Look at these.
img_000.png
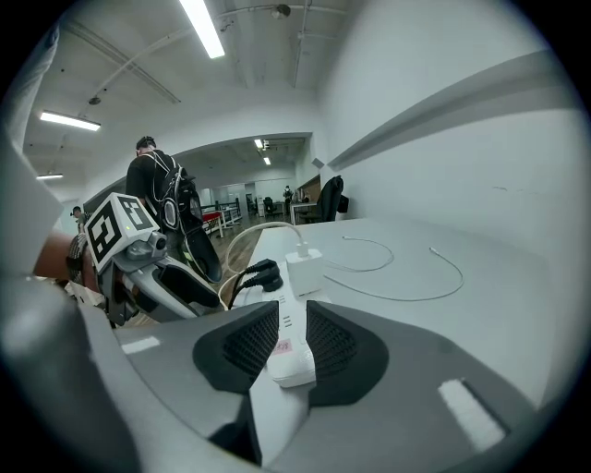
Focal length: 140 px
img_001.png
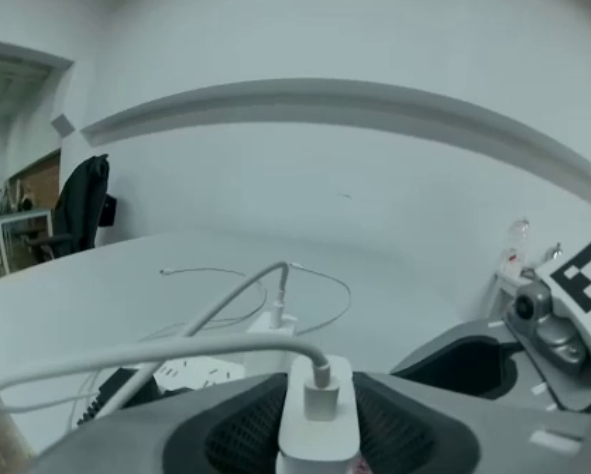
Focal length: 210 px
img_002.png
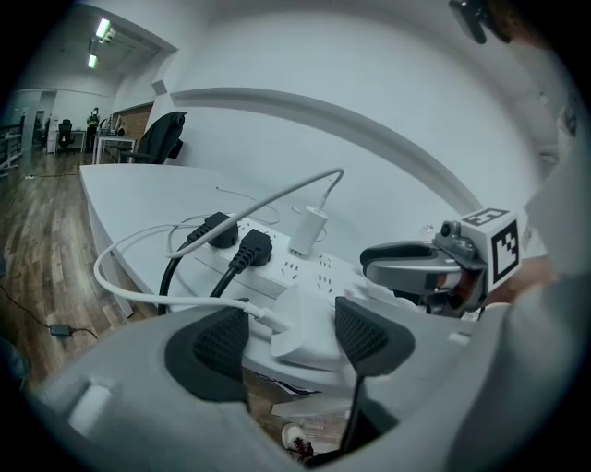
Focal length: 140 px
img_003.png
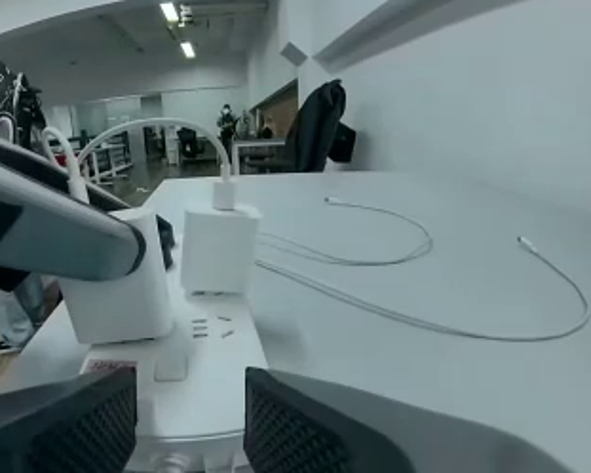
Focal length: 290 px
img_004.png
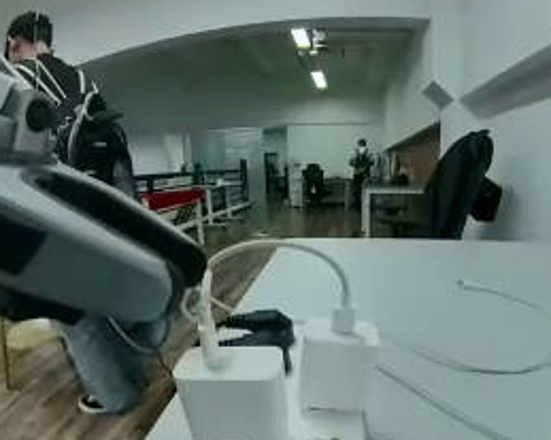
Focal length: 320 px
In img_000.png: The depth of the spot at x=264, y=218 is 16.8 ft.
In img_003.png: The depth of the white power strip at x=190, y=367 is 0.4 ft.
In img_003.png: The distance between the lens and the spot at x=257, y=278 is 0.9 ft.
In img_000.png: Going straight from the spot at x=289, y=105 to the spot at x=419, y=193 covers 9.2 ft.
